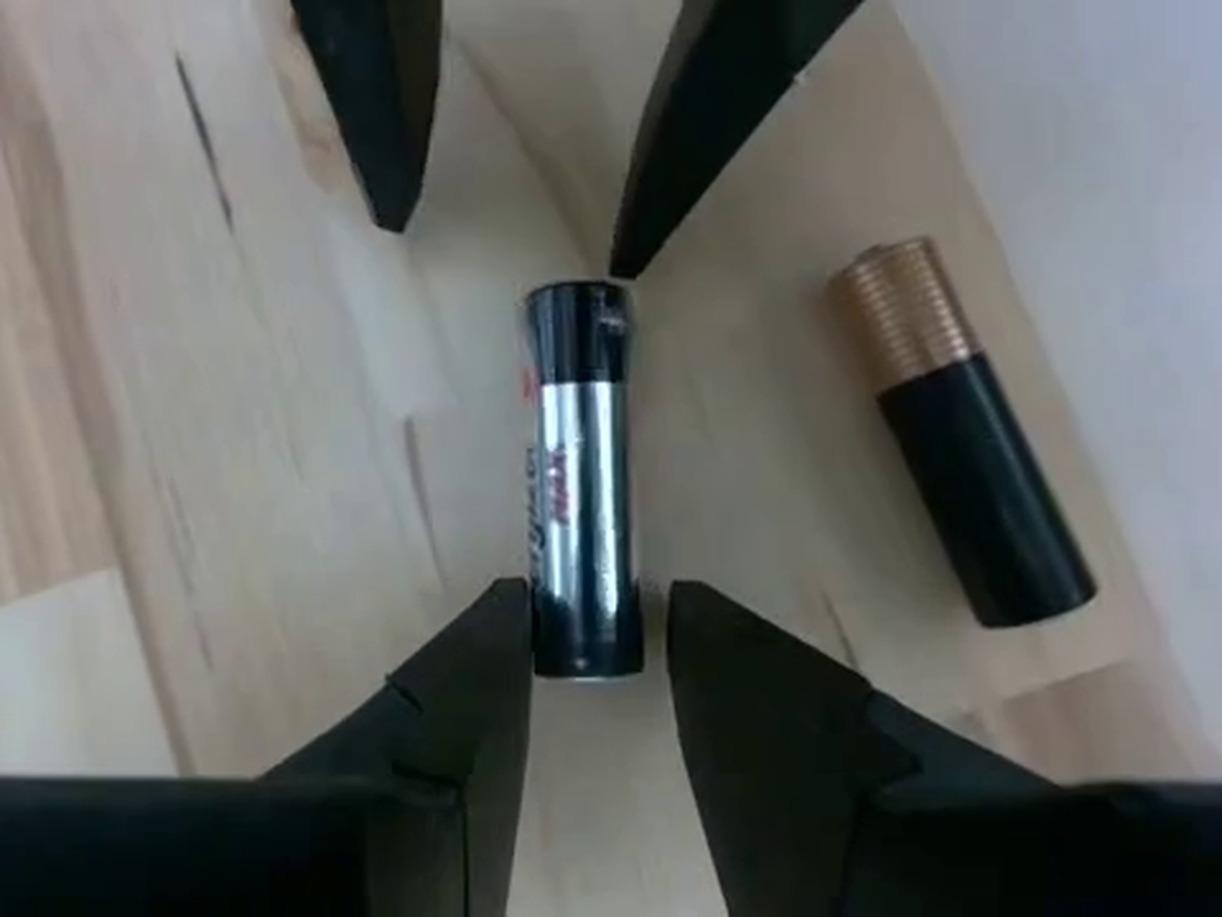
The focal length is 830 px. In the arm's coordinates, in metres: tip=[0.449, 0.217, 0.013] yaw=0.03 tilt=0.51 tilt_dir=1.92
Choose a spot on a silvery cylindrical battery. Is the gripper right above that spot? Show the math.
Silvery cylindrical battery: pixel (584, 584)
Where the gripper would land: (598, 610)
Offset right in the image ≈ 0.000 m
Offset up in the image ≈ 0.004 m
Image right, in the arm's axes = (cos(yaw), sin(yaw)) = (cos(0.03), sin(0.03)) = (1.000, 0.030)
Image up, in the arm's axes = (-sin(yaw), cos(yaw)) = (-0.030, 1.000)
Move = offset right * image right + offset up * image up = 0.000 * (1.000, 0.030) + 0.004 * (-0.030, 1.000) = (0.000, 0.004) m
Goal = tip + move = (0.449, 0.217) + (0.000, 0.004) = (0.449, 0.221) m
Distance to move = sqrt(0.000^2 + 0.004^2) = 0.004 m
Lined up (within 0.02 m)? 0.004 < 0.02, so yes
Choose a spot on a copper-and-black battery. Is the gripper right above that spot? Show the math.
Copper-and-black battery: pixel (953, 421)
Where the gripper would land: (598, 610)
Offset right in the image ≈ 0.045 m
Offset up in the image ≈ 0.024 m
Image right, in the arm's axes = (cos(yaw), sin(yaw)) = (cos(0.03), sin(0.03)) = (1.000, 0.030)
Image up, in the arm's axes = (-sin(yaw), cos(yaw)) = (-0.030, 1.000)
Move = offset right * image right + offset up * image up = 0.045 * (1.000, 0.030) + 0.024 * (-0.030, 1.000) = (0.044, 0.025) m
Goal = tip + move = (0.449, 0.217) + (0.044, 0.025) = (0.493, 0.242) m
Distance to move = sqrt(0.044^2 + 0.025^2) = 0.051 m
Lined up (within 0.02 m)? 0.051 >= 0.02, so no
